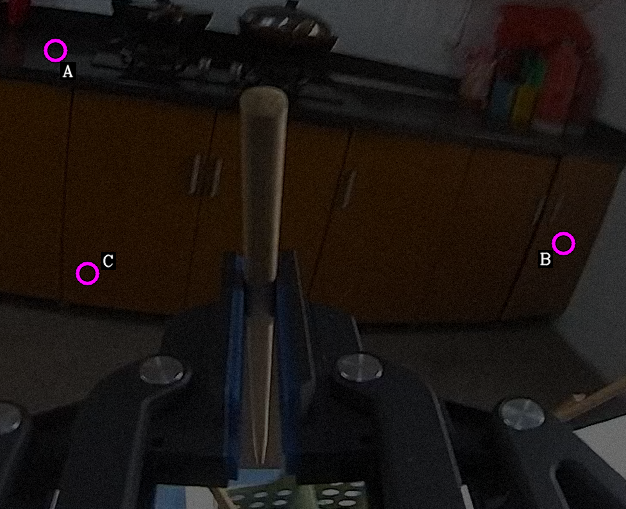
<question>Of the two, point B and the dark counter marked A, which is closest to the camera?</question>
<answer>dark counter marked A</answer>
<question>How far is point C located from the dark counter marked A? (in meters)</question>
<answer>0.66</answer>
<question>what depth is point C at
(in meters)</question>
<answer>1.44</answer>
